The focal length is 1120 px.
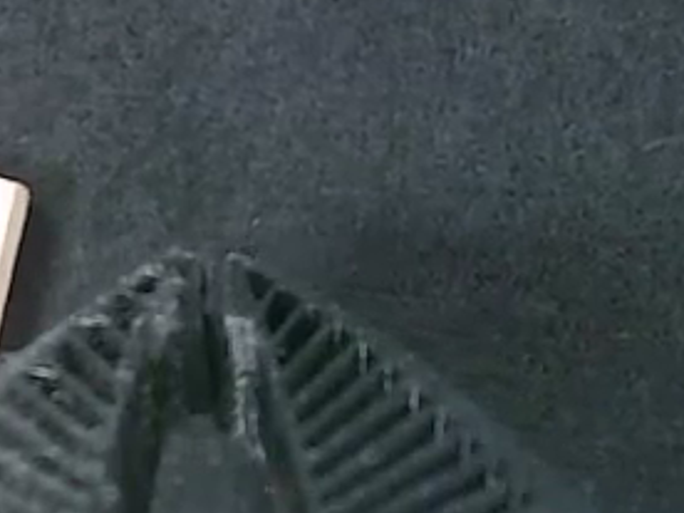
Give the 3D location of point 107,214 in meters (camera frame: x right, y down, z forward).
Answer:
(-0.032, -0.006, 0.151)

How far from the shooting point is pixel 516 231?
15.7 cm

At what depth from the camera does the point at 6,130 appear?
0.149 m

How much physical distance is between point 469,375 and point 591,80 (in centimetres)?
4.5

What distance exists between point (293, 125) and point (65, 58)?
3.3cm

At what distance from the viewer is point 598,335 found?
15.7 cm

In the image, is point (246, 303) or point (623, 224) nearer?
point (246, 303)

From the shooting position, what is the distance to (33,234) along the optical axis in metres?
0.149

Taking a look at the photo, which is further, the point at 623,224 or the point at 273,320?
the point at 623,224

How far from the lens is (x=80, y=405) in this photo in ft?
0.342

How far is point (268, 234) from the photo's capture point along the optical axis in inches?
6.01

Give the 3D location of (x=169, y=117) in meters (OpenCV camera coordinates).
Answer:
(-0.024, -0.019, 0.152)

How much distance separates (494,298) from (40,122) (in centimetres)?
6.6

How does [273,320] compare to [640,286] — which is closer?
[273,320]

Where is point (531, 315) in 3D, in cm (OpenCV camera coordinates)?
(2.6, 0.8, 15.6)

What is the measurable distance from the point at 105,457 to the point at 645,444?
3.36 inches

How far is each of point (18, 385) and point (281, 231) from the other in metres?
0.054

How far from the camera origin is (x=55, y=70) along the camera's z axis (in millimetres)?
150

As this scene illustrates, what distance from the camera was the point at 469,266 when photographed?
156 millimetres

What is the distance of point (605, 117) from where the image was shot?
159 mm

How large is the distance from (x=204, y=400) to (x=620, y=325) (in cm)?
6.0
